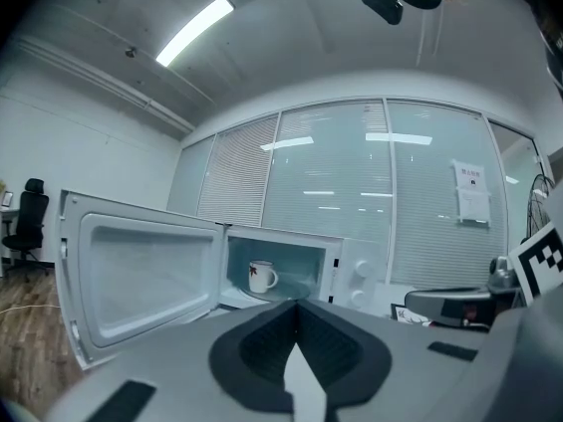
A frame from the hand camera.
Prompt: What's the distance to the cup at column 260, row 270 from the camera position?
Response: approx. 43.7cm

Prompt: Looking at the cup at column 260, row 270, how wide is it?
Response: approx. 8.9cm

